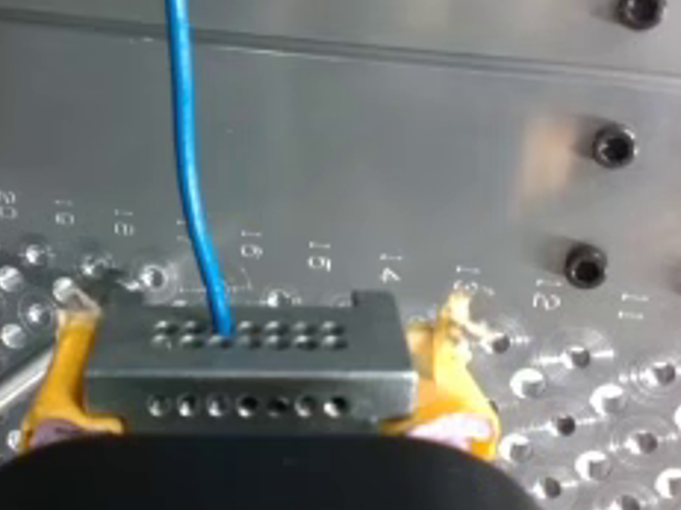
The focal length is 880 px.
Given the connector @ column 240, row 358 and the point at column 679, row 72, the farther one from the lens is the point at column 679, row 72.
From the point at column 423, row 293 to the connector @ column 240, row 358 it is 5.1 inches.
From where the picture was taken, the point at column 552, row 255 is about 9.0 inches away.
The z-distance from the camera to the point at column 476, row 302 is 9.3 inches.
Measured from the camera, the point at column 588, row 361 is 9.3 inches away.
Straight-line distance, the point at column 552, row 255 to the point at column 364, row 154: 2.1 inches.
